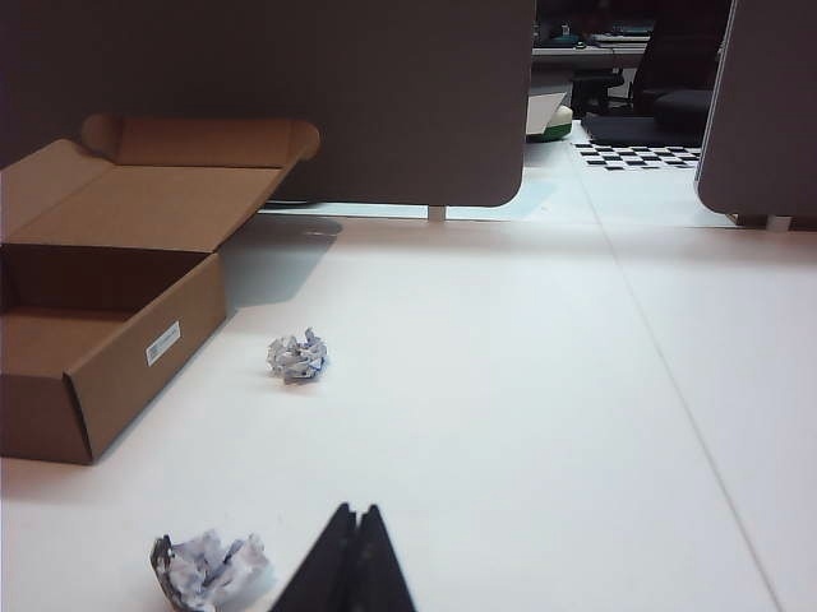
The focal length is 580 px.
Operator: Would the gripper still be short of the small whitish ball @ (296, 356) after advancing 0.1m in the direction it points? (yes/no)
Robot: Yes.
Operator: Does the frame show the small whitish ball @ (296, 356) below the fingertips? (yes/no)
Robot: No.
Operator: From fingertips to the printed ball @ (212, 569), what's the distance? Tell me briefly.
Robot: 0.201m from the fingertips.
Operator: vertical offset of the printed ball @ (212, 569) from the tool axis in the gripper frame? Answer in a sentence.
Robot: Shift 0.156m down.
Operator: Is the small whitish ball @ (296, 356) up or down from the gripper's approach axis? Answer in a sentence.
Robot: It's down.
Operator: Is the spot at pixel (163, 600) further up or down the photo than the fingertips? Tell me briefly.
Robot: In the photo, the spot at pixel (163, 600) appears further down.
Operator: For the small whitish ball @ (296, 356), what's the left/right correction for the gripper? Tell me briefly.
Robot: About 0.081m to the left, I think.
